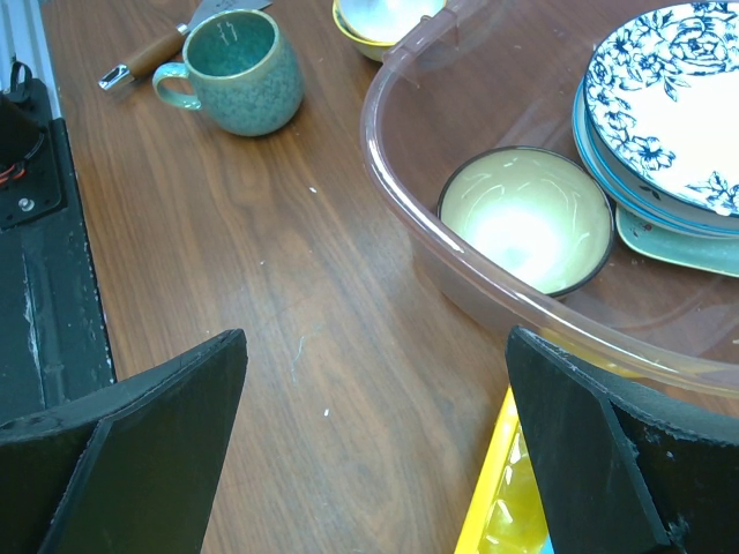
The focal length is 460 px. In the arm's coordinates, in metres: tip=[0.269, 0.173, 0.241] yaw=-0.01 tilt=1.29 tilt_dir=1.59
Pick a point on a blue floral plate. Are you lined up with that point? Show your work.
Blue floral plate: pixel (663, 75)
Spot straight below the gripper: (405, 421)
Error right in the picture ≈ 0.221 m
Error up in the picture ≈ 0.262 m
Picture right, in the arm's axes = (cos(yaw), sin(yaw)) = (cos(-0.01), sin(-0.01)) = (1.000, -0.010)
Picture up, in the arm's axes = (-sin(yaw), cos(yaw)) = (0.010, 1.000)
Move = error right × picture right + error up × picture up = 0.221 × (1.000, -0.010) + 0.262 × (0.010, 1.000) = (0.224, 0.260) m
Target = tip + move = (0.269, 0.173) + (0.224, 0.260) = (0.493, 0.433) m
Distance to move = √(0.224² + 0.260²) = 0.343 m
Lined up (within 0.02 m)? 0.343 ≥ 0.02, so no
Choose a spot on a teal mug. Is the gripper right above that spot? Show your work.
Teal mug: pixel (226, 66)
Spot straight below the gripper: (405, 421)
Error right in the picture ≈ -0.173 m
Error up in the picture ≈ 0.344 m
Picture right, in the arm's axes = (cos(yaw), sin(yaw)) = (cos(-0.01), sin(-0.01)) = (1.000, -0.010)
Picture up, in the arm's axes = (-sin(yaw), cos(yaw)) = (0.010, 1.000)
Move = error right × picture right + error up × picture up = -0.173 × (1.000, -0.010) + 0.344 × (0.010, 1.000) = (-0.170, 0.346) m
Target = tip + move = (0.269, 0.173) + (-0.170, 0.346) = (0.099, 0.519) m
Distance to move = √((-0.170)² + 0.346²) = 0.386 m
Lined up (within 0.02 m)? 0.386 ≥ 0.02, so no
